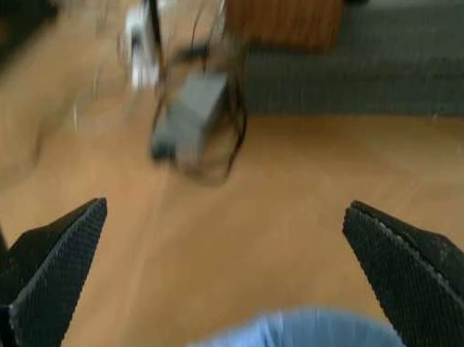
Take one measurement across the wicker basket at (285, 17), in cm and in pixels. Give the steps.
Physical span ≈ 28.8 cm
Edges: (226, 17), (340, 17)
Apparent span = 340 − 226 = 114 px
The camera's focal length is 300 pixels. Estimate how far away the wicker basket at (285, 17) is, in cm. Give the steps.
Distance = focal length × physical span ÷ apparent span = 300 × 28.8 ÷ 114 = 75.8 cm
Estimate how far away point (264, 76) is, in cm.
82.9
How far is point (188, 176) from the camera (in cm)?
75.2
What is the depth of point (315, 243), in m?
0.599
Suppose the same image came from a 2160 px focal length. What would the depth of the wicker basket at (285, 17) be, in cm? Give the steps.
Distance = focal length × physical span ÷ apparent span = 2160 × 28.8 ÷ 114 = 545.7 cm
